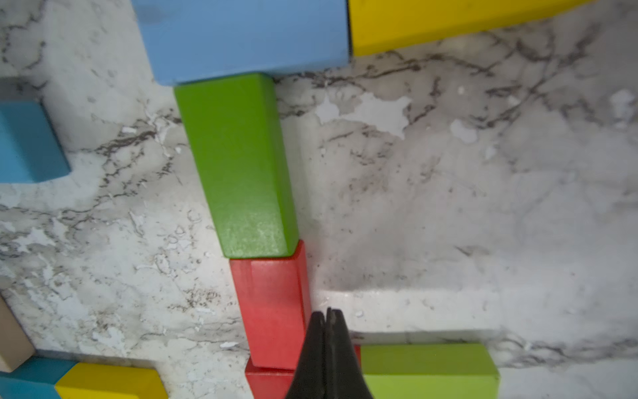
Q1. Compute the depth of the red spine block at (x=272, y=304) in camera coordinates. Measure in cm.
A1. 9.6 cm

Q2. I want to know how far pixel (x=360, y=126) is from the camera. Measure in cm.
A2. 8.2 cm

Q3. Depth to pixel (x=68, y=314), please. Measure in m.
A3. 0.138 m

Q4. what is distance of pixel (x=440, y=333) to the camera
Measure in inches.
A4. 4.4 in

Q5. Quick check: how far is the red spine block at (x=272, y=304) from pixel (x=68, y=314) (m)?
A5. 0.145 m

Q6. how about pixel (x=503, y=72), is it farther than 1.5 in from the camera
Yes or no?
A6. Yes

